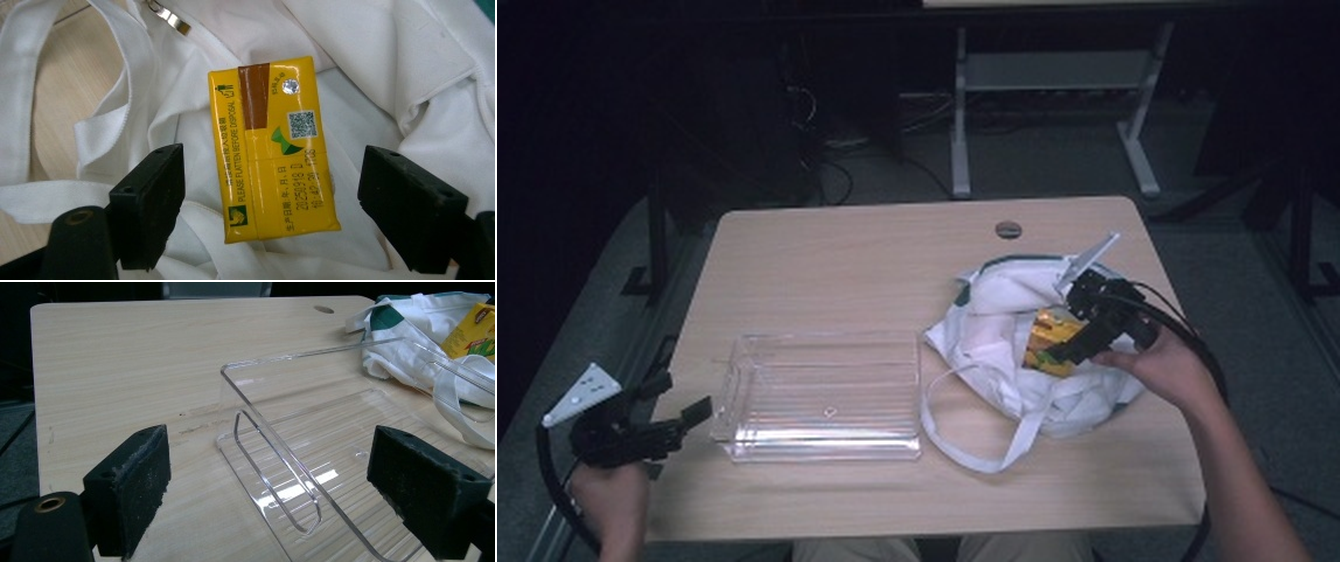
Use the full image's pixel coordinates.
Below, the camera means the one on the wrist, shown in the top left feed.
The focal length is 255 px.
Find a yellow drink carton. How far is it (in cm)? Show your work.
Pixel: (275, 147)
Opposite edges: (260, 65), (283, 237)
Apparent span = √((283 - 260)² + (237 - 65)²) = 174 px
Real span ≈ 6.2 cm
Distance = focal length · real span / apparent span = 255 · 6.2 / 174 = 9.1 cm
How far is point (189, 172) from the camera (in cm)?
18.6
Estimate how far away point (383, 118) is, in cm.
20.5
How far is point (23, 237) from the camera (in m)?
0.181
